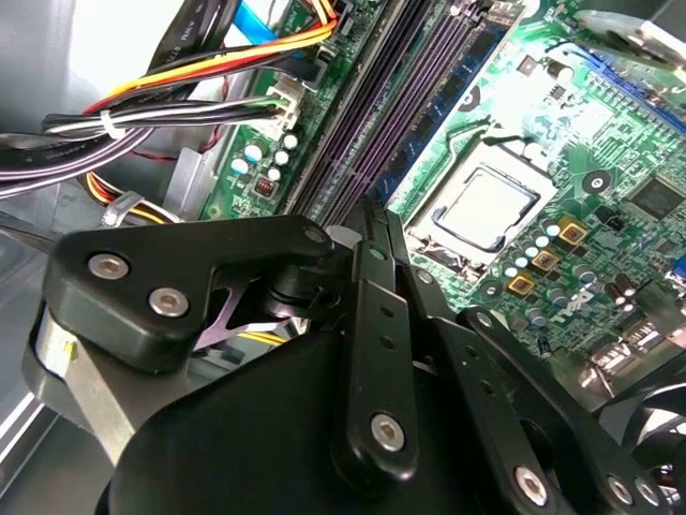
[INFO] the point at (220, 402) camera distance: 6 cm
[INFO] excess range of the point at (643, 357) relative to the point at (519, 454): 17 cm
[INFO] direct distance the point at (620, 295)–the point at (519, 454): 20 cm
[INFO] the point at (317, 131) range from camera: 19 cm
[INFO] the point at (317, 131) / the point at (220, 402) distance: 14 cm
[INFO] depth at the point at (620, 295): 23 cm
